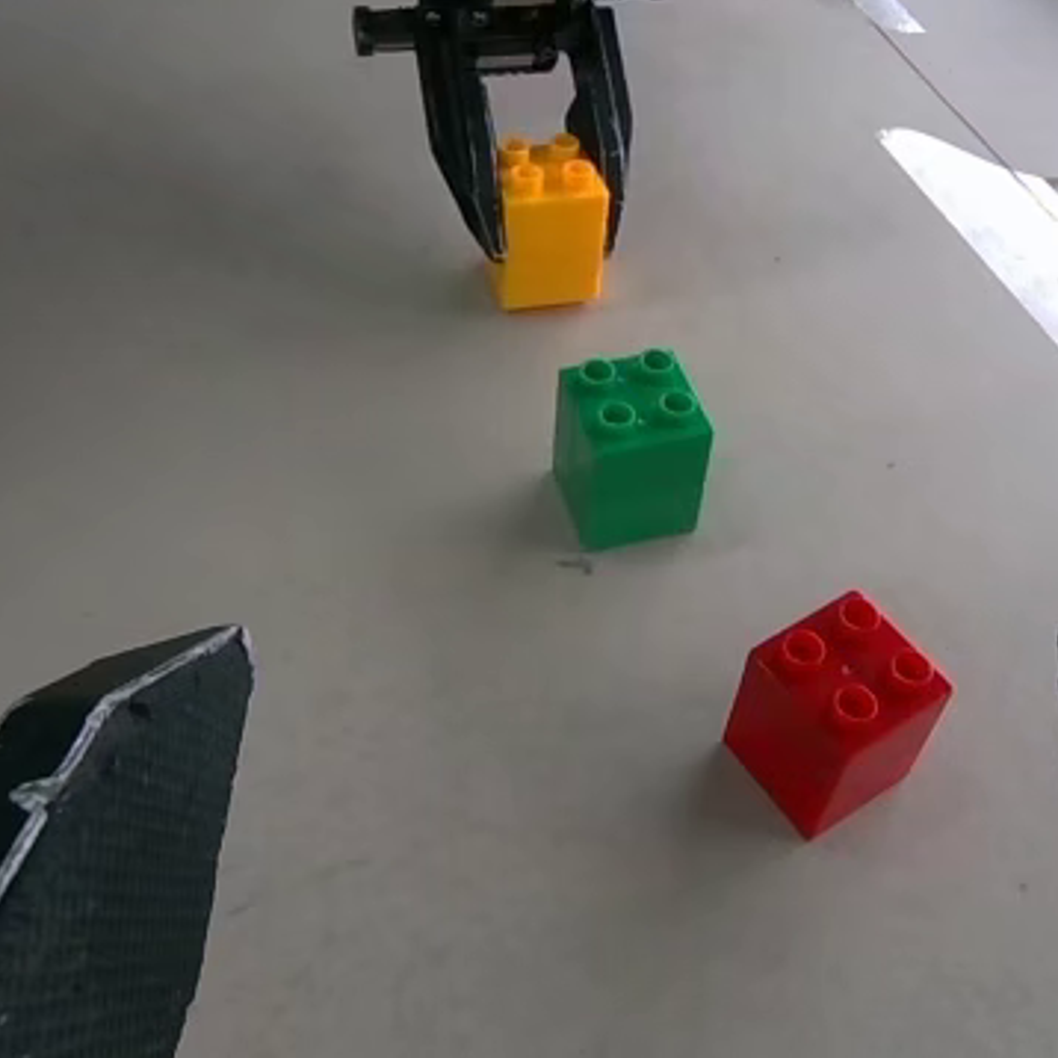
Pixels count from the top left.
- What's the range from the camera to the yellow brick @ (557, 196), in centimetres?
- 32.8 centimetres
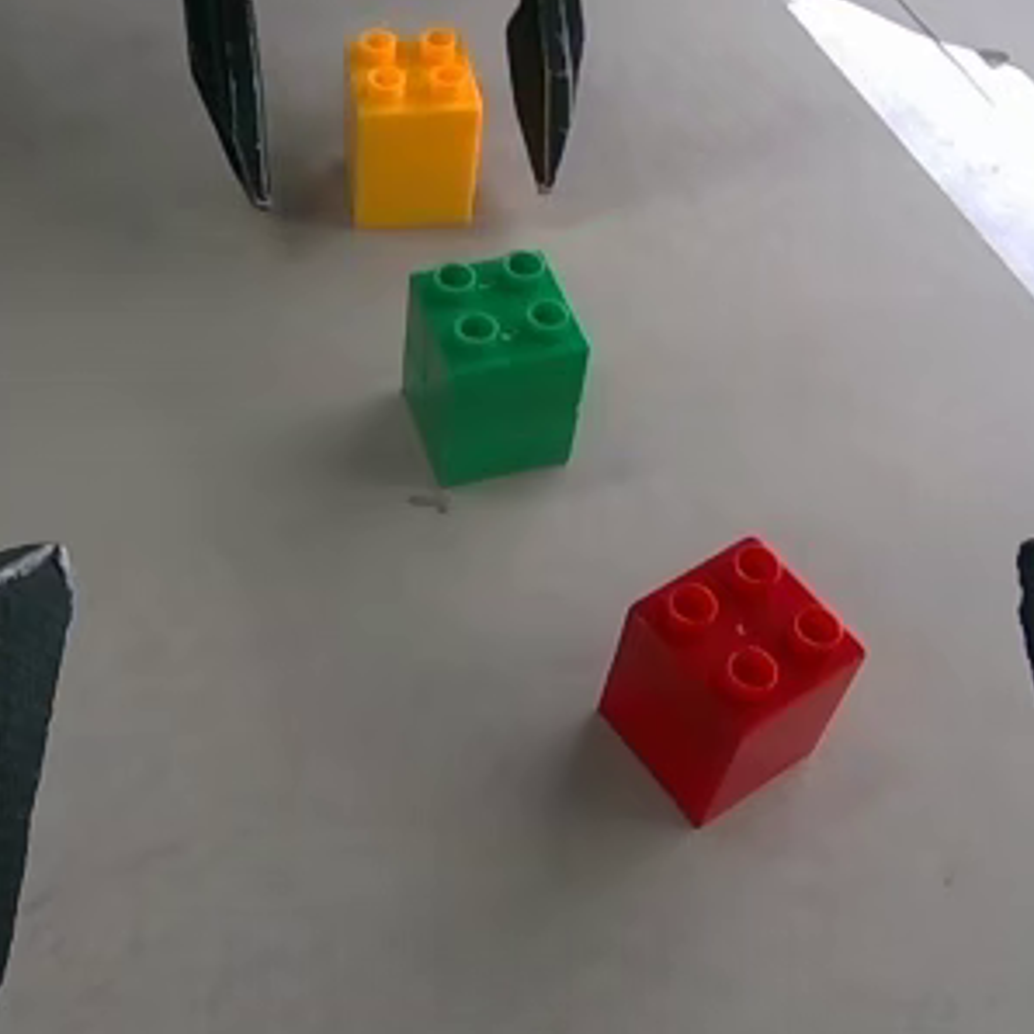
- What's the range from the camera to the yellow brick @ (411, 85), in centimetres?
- 33.1 centimetres
